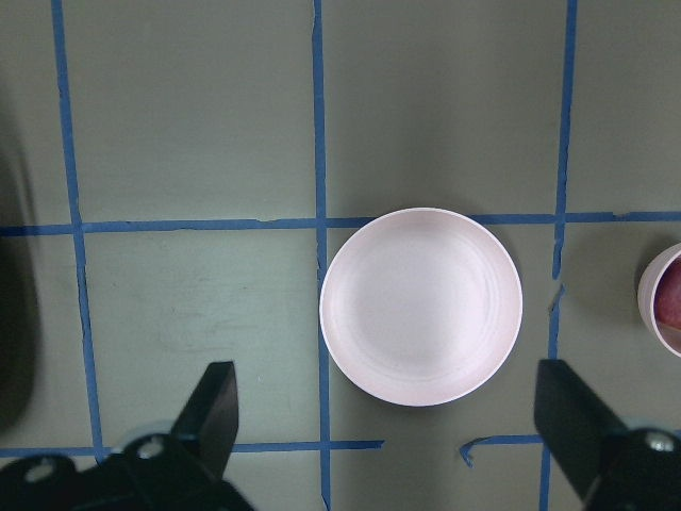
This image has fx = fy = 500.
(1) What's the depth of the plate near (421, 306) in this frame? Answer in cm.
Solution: 50.7 cm
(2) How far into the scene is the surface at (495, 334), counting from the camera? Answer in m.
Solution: 0.501 m
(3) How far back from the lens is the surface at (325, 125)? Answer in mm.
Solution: 481 mm
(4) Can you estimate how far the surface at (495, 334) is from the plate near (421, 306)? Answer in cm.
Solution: 7.9 cm
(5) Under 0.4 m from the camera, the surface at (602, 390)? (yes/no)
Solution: no
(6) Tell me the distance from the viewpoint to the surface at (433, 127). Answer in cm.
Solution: 48.4 cm
